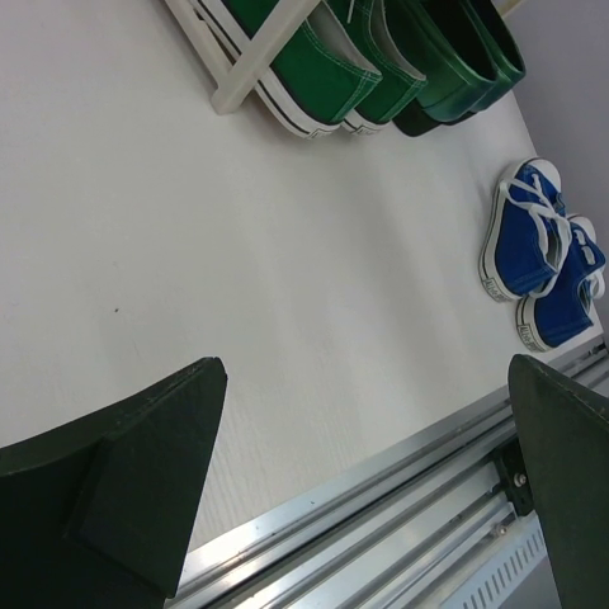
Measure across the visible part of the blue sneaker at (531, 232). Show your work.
Physical size ~ 9.1 cm
Opposite edges: (490, 223), (569, 241)
Apparent size = sqrt((569 - 490)**2 + (241 - 223)**2) = 81 px
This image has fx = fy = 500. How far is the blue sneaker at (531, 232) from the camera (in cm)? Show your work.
Distance from the camera = focal length * physical size / apparent size = 500 * 9.1 / 81 = 56.2 cm
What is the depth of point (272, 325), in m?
0.373
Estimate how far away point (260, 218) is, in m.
0.395
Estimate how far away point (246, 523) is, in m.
0.320
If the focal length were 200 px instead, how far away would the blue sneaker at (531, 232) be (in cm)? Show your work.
Distance from the camera = focal length * physical size / apparent size = 200 * 9.1 / 81 = 22.5 cm
